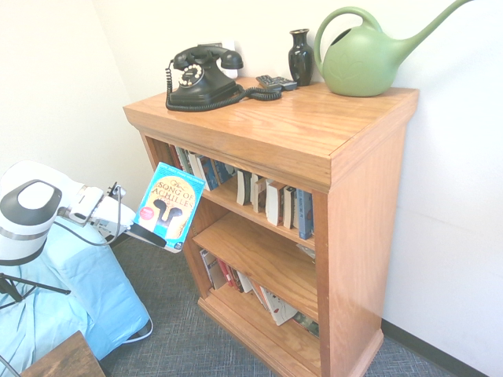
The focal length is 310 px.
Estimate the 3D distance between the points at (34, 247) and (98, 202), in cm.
15.1
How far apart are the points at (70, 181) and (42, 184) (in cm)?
7.0
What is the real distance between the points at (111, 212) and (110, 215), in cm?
0.7
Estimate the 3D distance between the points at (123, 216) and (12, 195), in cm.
19.5
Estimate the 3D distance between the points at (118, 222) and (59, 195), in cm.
12.6
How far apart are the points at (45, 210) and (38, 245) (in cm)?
9.9
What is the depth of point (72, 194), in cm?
66.2
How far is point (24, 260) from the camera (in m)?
0.634
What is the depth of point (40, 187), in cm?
60.4
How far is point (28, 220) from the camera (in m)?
0.565
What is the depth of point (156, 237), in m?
0.748
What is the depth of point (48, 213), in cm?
59.0
